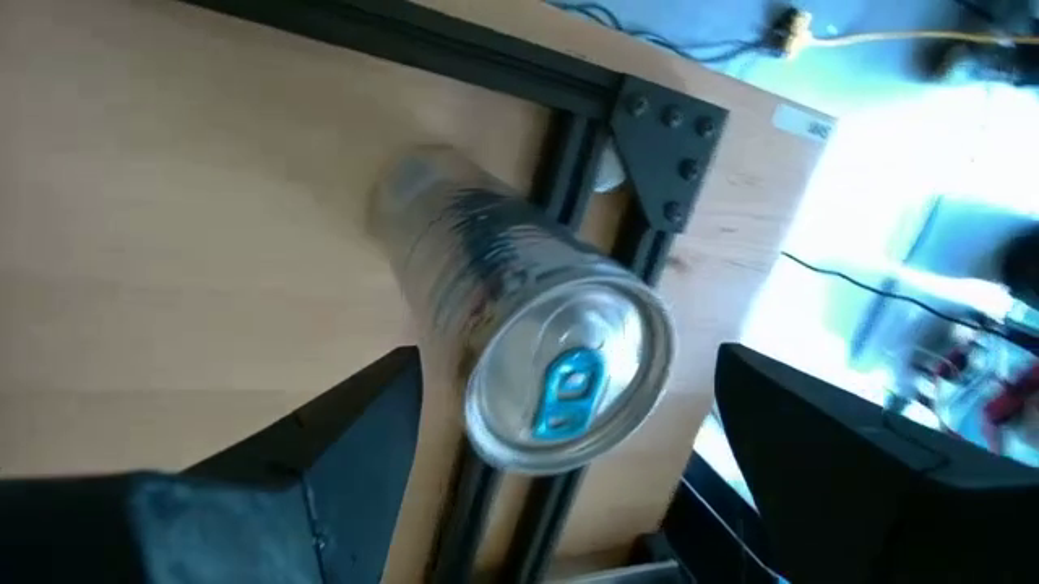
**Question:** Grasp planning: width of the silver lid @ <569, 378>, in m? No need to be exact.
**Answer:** Approx. 0.05 metres

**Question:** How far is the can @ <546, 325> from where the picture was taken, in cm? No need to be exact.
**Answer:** Approx. 11 centimetres

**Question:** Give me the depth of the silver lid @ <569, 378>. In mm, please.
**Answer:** Approx. 116 millimetres

